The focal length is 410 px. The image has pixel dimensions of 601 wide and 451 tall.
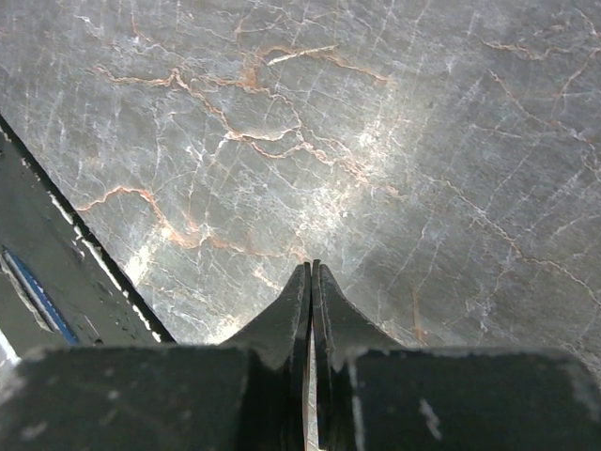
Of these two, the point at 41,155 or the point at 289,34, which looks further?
the point at 41,155

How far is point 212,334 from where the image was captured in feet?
0.702

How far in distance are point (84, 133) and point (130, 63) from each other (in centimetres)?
5.4

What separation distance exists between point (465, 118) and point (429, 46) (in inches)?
1.23

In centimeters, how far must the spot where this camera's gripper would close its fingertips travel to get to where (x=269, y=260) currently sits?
4.8

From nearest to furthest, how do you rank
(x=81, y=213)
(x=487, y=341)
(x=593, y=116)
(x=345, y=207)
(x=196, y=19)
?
1. (x=593, y=116)
2. (x=487, y=341)
3. (x=345, y=207)
4. (x=196, y=19)
5. (x=81, y=213)

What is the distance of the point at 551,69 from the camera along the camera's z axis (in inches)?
5.32

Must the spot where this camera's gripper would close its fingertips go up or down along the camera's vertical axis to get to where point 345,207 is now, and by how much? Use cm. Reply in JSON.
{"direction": "up", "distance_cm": 2.5}

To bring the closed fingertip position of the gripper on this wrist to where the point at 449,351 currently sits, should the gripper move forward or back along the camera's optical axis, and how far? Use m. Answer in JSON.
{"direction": "back", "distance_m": 0.116}

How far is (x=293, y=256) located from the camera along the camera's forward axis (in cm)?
18.8

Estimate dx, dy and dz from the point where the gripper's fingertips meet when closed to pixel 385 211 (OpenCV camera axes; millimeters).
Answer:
(31, -23, 17)

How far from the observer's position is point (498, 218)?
0.481 ft

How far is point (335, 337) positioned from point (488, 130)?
106 mm

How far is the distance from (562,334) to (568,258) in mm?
27

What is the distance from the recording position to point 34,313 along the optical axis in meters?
0.273

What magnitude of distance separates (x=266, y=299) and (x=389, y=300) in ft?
0.199

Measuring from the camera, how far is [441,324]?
6.26 inches

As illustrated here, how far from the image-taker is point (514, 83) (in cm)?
14.1

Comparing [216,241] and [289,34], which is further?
[216,241]

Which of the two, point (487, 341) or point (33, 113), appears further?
point (33, 113)

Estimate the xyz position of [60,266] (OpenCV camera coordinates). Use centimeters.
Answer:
(-15.5, 2.7, 26.8)

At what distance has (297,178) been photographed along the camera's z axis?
0.184 meters

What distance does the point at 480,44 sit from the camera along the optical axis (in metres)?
0.145

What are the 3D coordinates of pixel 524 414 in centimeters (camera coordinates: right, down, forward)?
(1.7, 1.5, 3.0)

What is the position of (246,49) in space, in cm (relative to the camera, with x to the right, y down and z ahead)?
(-2.5, -8.2, 19.1)

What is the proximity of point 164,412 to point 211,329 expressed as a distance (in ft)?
0.623

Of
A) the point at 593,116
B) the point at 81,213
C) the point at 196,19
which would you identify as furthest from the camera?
the point at 81,213
